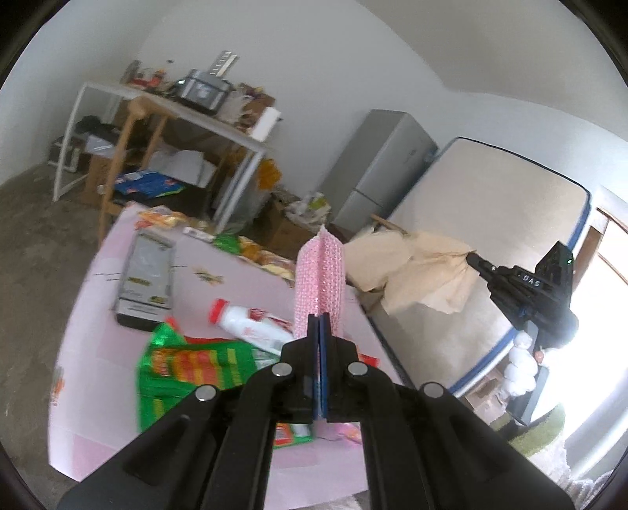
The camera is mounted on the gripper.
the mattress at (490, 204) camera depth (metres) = 1.393
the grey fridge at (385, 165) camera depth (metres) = 1.974
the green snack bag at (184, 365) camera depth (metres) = 0.241
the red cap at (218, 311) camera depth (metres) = 0.339
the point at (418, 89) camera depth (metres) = 2.118
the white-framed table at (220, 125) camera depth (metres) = 0.908
